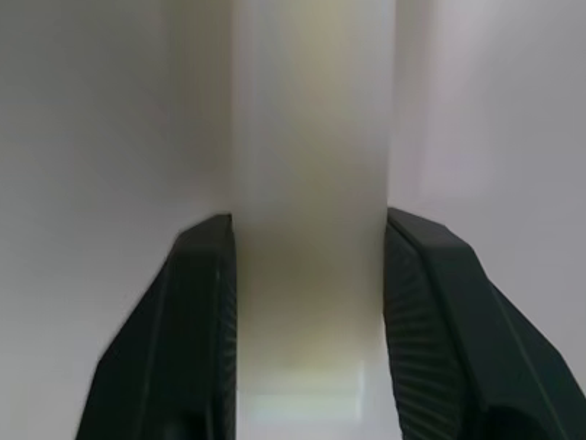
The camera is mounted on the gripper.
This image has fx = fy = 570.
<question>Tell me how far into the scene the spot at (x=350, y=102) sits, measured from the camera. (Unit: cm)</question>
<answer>8 centimeters</answer>
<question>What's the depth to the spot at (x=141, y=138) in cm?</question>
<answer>10 centimeters</answer>
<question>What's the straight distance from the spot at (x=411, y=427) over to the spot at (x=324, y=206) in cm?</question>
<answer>3 centimeters</answer>
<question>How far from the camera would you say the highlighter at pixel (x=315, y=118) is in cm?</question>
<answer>8 centimeters</answer>
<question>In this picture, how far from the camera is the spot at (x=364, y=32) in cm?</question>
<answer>8 centimeters</answer>
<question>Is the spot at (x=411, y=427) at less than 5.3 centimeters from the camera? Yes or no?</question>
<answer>no</answer>
